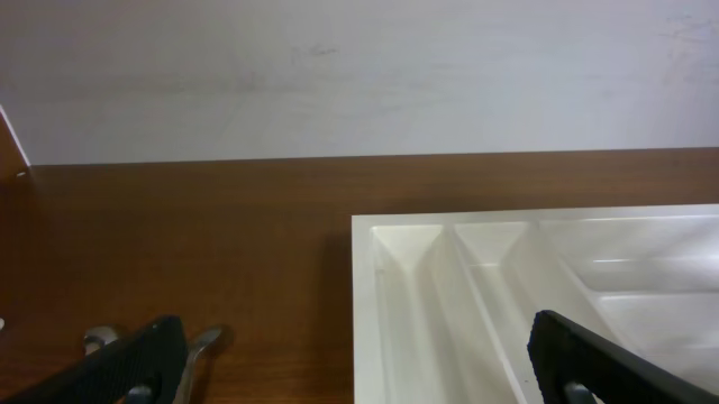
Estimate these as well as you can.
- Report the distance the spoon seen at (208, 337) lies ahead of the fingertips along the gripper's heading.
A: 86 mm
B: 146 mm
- B: 146 mm
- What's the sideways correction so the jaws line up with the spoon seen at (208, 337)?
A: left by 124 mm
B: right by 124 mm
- A: left by 124 mm
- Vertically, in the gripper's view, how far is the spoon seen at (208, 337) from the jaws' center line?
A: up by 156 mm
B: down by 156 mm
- B: down by 156 mm
